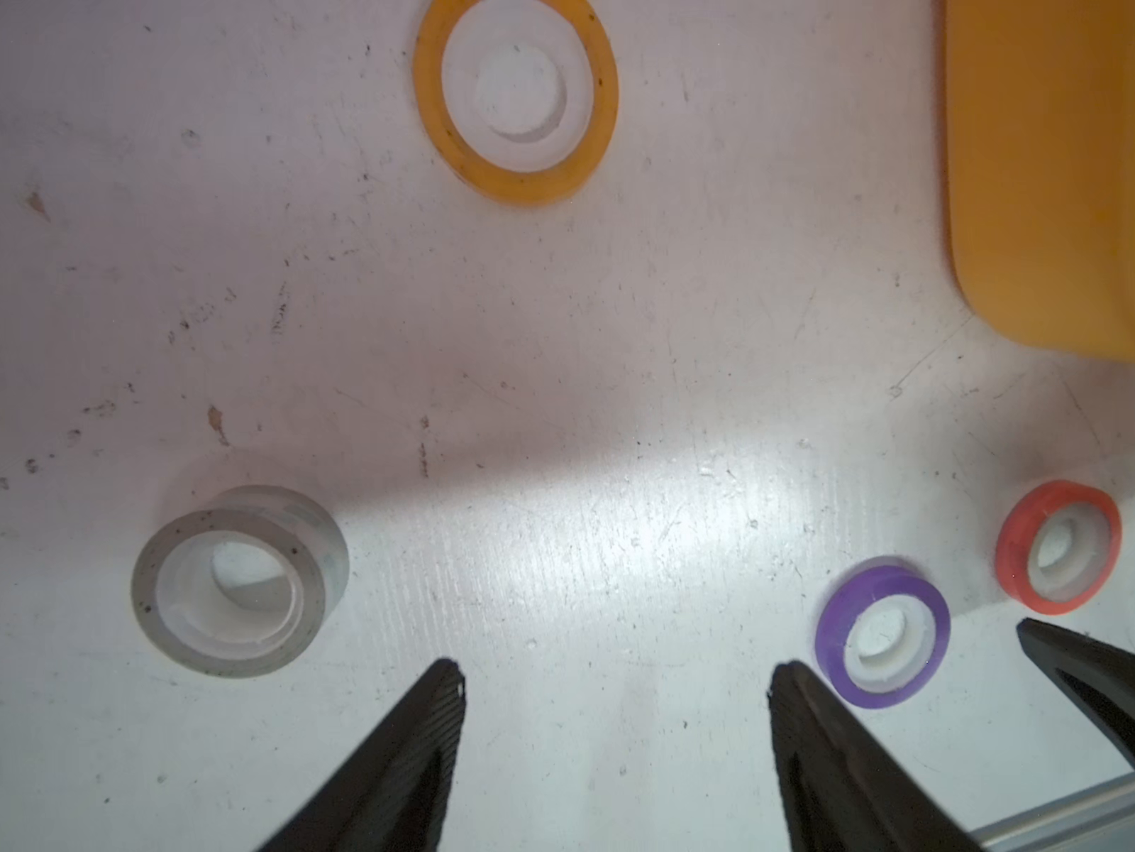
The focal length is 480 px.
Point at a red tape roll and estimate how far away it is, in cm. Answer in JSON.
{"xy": [1063, 510], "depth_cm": 18.4}
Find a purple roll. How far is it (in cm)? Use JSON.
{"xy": [884, 628], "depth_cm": 19.0}
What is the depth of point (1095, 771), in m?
0.23
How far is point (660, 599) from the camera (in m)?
0.17
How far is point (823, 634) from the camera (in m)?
0.18
